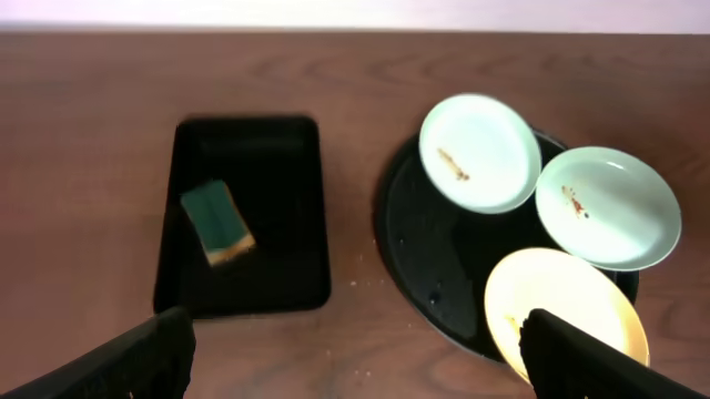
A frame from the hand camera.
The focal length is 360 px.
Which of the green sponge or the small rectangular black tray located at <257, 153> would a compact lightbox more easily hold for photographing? the green sponge
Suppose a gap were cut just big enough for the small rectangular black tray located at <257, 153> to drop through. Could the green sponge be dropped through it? yes
